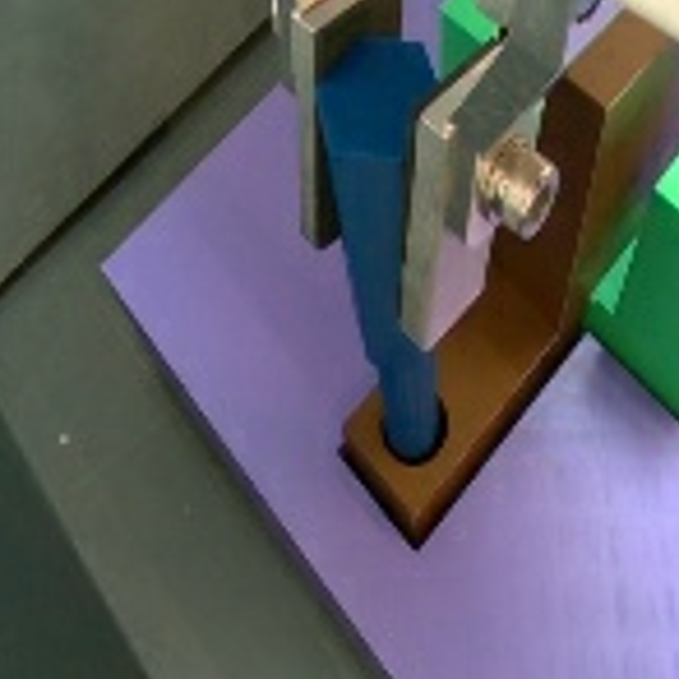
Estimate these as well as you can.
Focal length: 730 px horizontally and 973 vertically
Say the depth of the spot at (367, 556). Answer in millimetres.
about 204 millimetres
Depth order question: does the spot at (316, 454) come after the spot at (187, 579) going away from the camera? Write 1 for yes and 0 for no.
0
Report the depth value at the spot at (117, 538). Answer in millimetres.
about 273 millimetres
